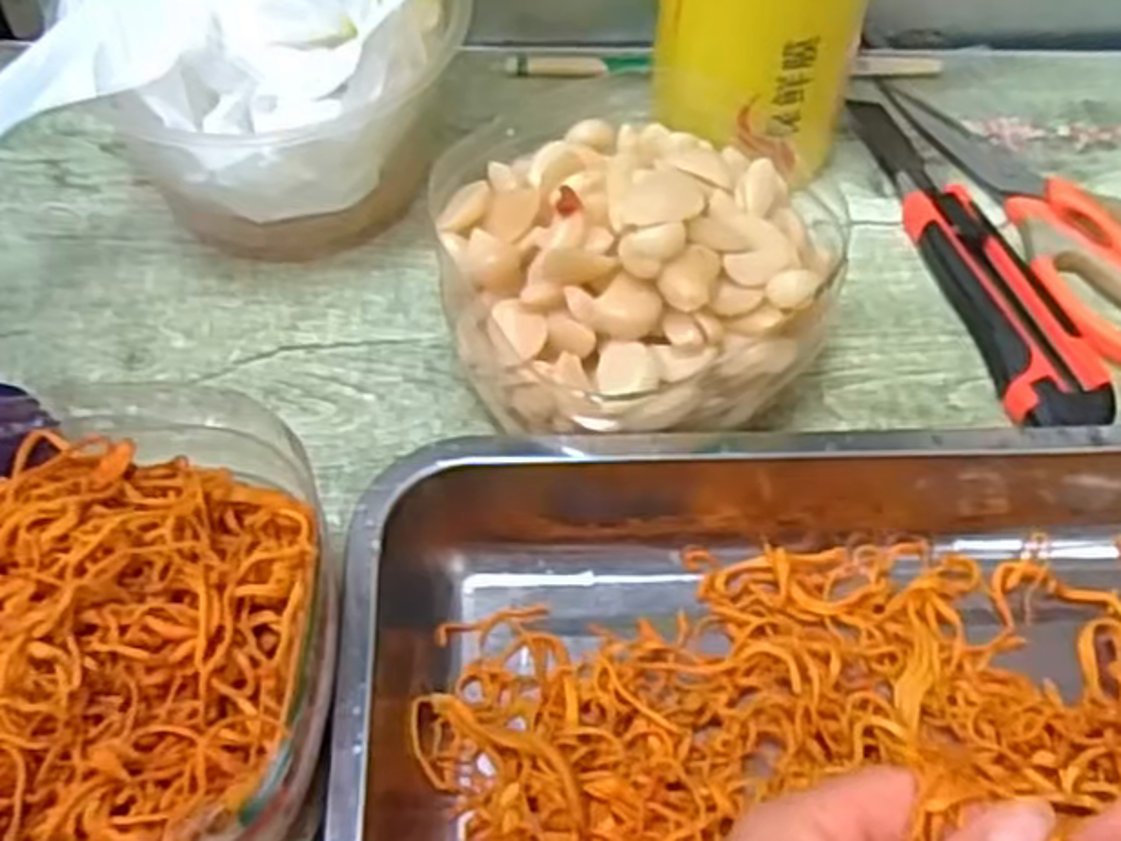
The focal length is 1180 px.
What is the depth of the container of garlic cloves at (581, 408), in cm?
46.6
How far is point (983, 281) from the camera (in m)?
0.508
